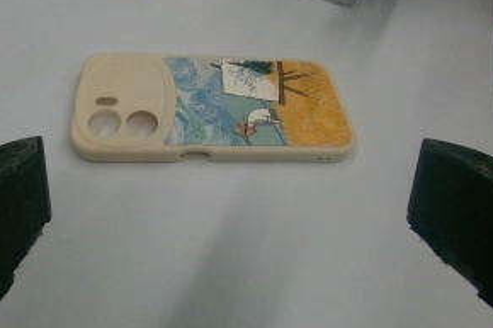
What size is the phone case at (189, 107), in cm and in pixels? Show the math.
Physical size: about 16.7 cm
Opposite edges: (75, 107), (340, 107)
Size in the image = 340 - 75 = 265 px
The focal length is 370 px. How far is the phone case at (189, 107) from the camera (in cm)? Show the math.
Depth = focal length * physical size / size in the image = 370 * 16.7 / 265 = 23.3 cm
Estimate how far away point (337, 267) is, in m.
0.187
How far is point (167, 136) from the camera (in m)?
0.217
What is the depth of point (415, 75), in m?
0.287
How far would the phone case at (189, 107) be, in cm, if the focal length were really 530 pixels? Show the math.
Depth = focal length * physical size / size in the image = 530 * 16.7 / 265 = 33.4 cm
